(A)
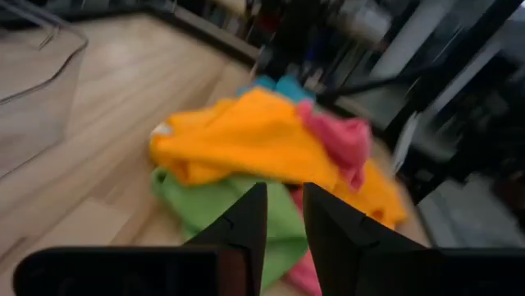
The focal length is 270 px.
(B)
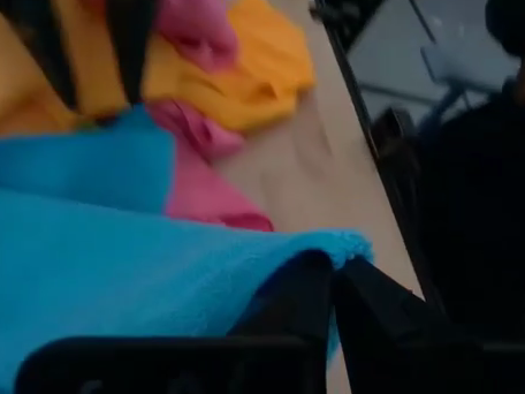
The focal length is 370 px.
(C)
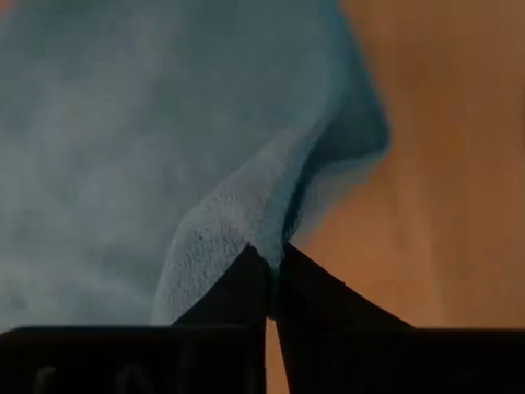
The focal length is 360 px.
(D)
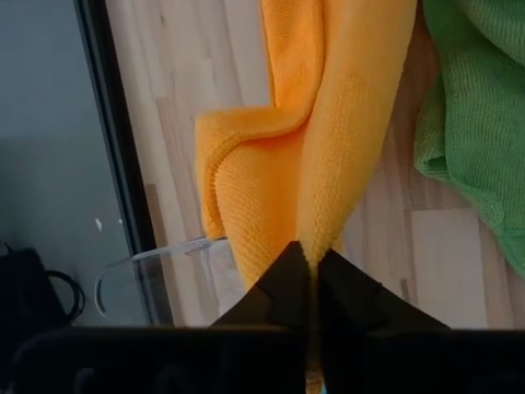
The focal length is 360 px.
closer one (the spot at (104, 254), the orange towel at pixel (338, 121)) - The orange towel at pixel (338, 121).
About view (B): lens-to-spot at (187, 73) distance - 32 centimeters.
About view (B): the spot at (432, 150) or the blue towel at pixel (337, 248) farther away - The spot at (432, 150).
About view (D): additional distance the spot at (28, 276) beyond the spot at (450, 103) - 168 centimeters.
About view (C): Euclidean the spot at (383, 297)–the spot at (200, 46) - 13 centimeters.
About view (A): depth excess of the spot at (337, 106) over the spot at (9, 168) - 54 centimeters.
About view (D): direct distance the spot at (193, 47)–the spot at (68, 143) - 169 centimeters.
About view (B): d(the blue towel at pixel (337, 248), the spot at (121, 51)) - 17 centimeters.
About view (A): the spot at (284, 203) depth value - 28 centimeters.
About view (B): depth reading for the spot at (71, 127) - 26 centimeters.
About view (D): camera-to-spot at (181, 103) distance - 32 centimeters.
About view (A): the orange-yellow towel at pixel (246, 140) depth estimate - 29 centimeters.
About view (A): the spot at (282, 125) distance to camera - 31 centimeters.
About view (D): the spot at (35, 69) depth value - 176 centimeters.
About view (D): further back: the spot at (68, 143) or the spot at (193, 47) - The spot at (68, 143).
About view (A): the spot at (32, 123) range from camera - 26 centimeters.
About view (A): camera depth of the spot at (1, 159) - 23 centimeters.
